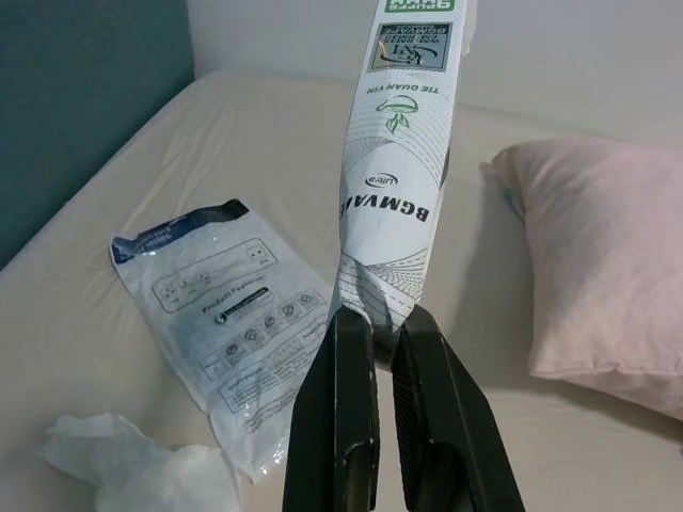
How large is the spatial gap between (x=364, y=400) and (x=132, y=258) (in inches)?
20.44

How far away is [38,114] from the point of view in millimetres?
511

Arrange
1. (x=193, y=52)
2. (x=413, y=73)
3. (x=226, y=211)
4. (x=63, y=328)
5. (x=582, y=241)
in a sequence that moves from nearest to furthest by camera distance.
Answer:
(x=413, y=73), (x=582, y=241), (x=63, y=328), (x=226, y=211), (x=193, y=52)

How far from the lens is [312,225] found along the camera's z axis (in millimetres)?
585

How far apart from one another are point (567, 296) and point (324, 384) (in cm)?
33.0

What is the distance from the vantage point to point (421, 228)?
4.24 inches

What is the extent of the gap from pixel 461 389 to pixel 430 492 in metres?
0.017

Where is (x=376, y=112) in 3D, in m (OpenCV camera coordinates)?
(0.010, -0.040, 0.124)

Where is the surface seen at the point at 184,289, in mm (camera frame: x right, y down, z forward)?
(-179, 42, 499)

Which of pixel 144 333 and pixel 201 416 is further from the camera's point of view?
pixel 144 333

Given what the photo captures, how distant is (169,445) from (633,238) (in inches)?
17.07

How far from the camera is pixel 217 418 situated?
1.304 feet

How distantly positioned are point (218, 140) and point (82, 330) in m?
0.376

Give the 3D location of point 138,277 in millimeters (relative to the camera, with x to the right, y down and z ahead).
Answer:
(-235, 29, 505)

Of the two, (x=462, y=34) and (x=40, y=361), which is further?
(x=40, y=361)

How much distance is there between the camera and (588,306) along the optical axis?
1.105ft

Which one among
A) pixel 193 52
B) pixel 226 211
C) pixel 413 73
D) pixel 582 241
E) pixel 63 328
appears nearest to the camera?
pixel 413 73

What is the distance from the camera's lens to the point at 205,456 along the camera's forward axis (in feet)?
1.233

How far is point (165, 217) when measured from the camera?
0.584 m

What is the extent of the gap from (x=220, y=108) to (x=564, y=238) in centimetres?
61.5

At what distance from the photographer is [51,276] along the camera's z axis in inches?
19.61

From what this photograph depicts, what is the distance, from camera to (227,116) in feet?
2.511

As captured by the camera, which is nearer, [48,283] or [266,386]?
[266,386]
